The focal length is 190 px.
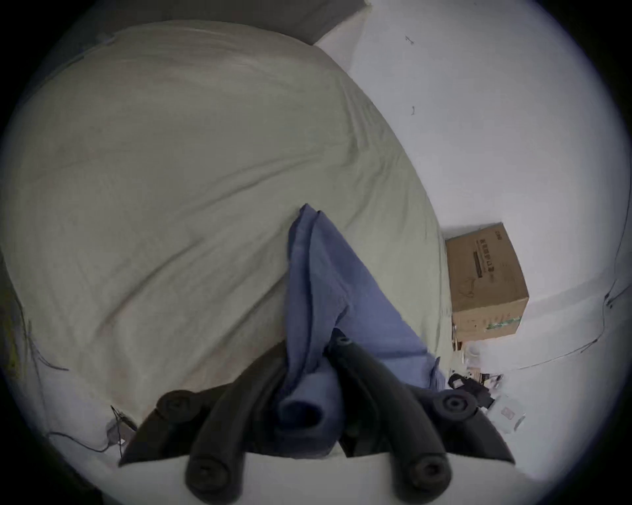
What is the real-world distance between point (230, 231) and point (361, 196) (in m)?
0.213

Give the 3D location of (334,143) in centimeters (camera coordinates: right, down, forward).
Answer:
(2.8, -17.0, 25.7)

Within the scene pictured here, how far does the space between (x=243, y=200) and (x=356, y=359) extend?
12.5 centimetres

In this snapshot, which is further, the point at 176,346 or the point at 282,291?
the point at 282,291

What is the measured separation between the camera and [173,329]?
0.252 feet

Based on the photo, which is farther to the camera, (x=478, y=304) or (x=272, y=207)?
(x=478, y=304)

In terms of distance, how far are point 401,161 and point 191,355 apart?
809mm

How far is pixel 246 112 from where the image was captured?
14.8 centimetres

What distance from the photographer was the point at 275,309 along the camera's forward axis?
4.93 inches

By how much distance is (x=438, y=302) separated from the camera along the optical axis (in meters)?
0.547

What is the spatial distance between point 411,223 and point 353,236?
325mm

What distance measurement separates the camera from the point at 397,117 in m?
0.751

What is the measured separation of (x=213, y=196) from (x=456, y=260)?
1.364m

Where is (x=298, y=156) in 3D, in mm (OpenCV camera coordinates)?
(-20, -106, 187)

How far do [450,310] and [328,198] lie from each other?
0.948 meters

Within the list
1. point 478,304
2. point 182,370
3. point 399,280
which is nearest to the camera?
point 182,370

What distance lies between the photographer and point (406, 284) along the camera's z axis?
12.83 inches

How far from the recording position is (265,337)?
114 mm

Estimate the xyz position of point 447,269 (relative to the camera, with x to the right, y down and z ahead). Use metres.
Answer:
(0.755, 0.092, 0.910)

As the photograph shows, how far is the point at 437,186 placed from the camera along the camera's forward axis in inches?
37.32

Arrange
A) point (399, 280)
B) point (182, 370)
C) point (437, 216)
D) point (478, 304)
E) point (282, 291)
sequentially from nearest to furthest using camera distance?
point (182, 370)
point (282, 291)
point (399, 280)
point (478, 304)
point (437, 216)

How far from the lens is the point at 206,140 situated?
11.4 cm

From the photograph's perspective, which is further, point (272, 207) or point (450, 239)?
point (450, 239)
